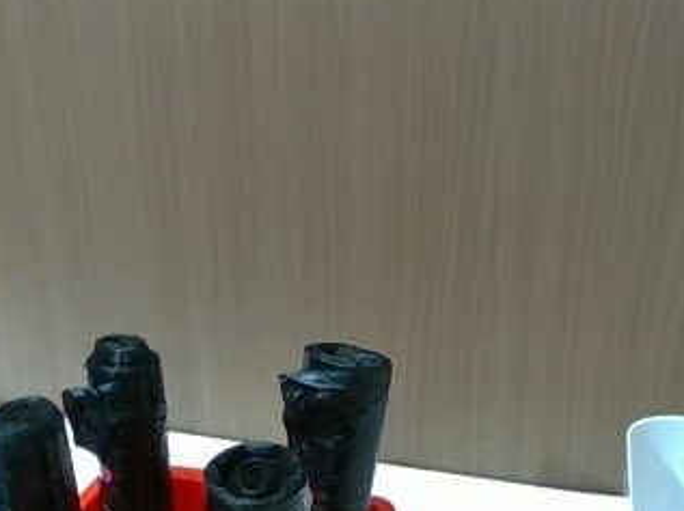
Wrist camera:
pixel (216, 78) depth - 60.8 cm
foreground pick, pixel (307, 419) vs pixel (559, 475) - Pixel (307, 419)
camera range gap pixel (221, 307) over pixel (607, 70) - 12.1 cm
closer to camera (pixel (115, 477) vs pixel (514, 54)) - Pixel (115, 477)
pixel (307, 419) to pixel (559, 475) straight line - 27.3 cm
